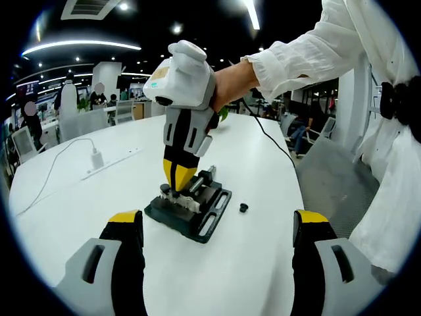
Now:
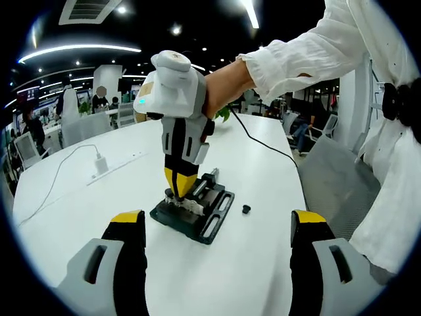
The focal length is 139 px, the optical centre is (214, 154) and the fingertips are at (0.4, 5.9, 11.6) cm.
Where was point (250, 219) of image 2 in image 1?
[248, 218]
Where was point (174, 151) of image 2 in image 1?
[176, 142]
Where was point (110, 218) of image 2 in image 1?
[108, 218]
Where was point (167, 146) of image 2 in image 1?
[168, 137]
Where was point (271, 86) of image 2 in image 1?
[274, 86]
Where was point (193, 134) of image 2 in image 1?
[198, 125]
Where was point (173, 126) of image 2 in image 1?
[177, 116]
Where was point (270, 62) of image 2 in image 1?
[273, 64]
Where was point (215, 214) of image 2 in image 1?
[211, 212]
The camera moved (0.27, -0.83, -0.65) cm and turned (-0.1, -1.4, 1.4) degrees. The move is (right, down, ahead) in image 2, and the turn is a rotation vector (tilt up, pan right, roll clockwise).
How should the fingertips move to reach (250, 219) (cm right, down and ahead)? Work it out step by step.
Same point in image 1: (248, 218)
Lens distortion: small
With the camera's turn undone = (248, 218) rotated by (0.1, 1.4, -1.4) degrees = (253, 217)
Disparity in x = 253 - 250 = 3 px, too small to triangulate
Depth: about 26.8 cm
Right of the camera: about 7.7 cm
Down from the camera: about 14.0 cm
Offset = (right, down, depth) - fingertips = (7.7, 14.0, 26.8) - (0.4, 5.9, 11.6) = (7.3, 8.1, 15.2) cm
Would the fingertips close on that exact spot? no
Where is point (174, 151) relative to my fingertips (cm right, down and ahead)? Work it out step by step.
Same point in image 1: (176, 142)
Lens distortion: small
With the camera's turn undone = (176, 142) rotated by (0.1, 1.4, -1.4) degrees = (179, 143)
Disparity in y = 143 - 151 = -8 px, too small to triangulate
Depth: about 20.8 cm
Right of the camera: about -6.2 cm
Down from the camera: about -0.5 cm
Offset = (right, down, depth) - fingertips = (-6.2, -0.5, 20.8) - (0.4, 5.9, 11.6) = (-6.6, -6.4, 9.2) cm
Would the fingertips close on that exact spot? no
